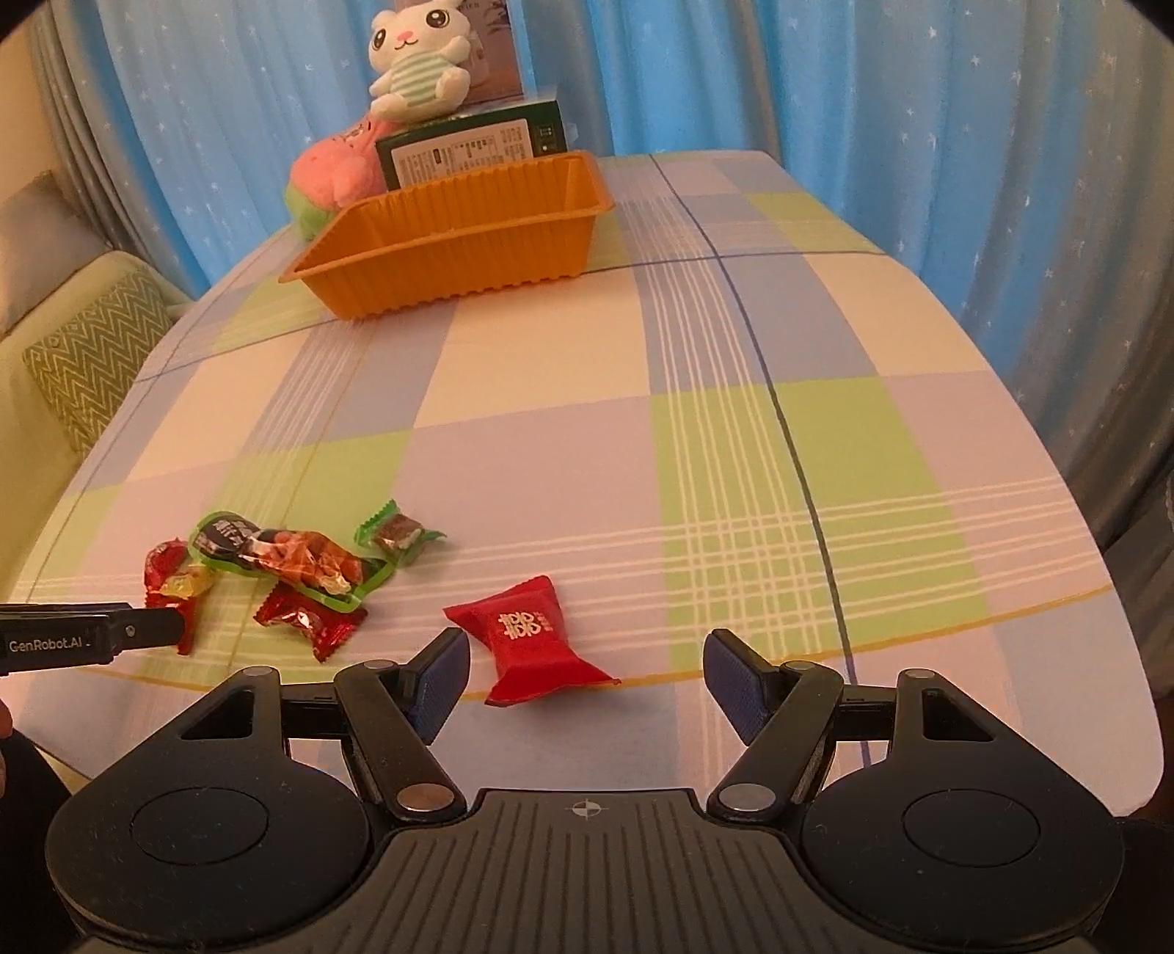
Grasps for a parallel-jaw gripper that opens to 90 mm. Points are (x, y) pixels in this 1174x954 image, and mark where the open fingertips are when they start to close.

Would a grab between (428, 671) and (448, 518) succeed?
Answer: No

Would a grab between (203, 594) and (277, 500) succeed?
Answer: No

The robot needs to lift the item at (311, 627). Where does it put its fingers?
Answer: [[243, 644], [342, 525]]

